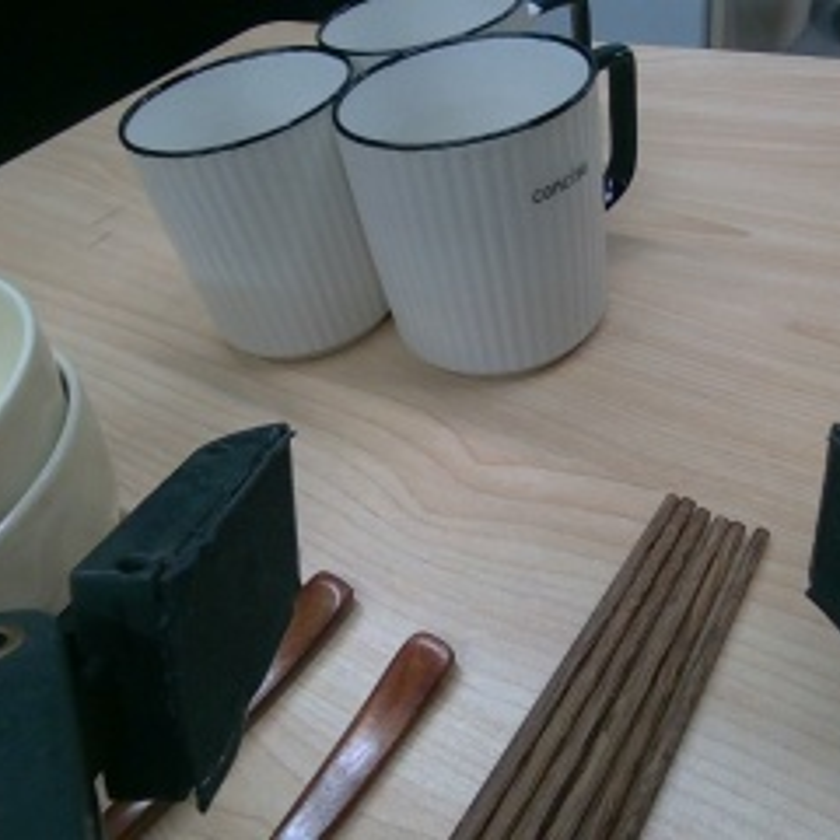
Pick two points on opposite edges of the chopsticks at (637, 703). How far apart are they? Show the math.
Physical size ≈ 3.5 cm
Opposite edges: (563, 656), (684, 733)
Size in pixels = sqrt((684 - 563)^2 + (733 - 656)^2) = 143 px
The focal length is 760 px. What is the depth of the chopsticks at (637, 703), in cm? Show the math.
Depth = focal length * physical size / size in pixels = 760 * 3.5 / 143 = 18.6 cm
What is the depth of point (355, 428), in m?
0.280
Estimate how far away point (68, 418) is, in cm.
20.7
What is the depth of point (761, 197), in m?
0.344
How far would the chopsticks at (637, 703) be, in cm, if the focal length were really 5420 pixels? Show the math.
Depth = focal length * physical size / size in pixels = 5420 * 3.5 / 143 = 132.7 cm
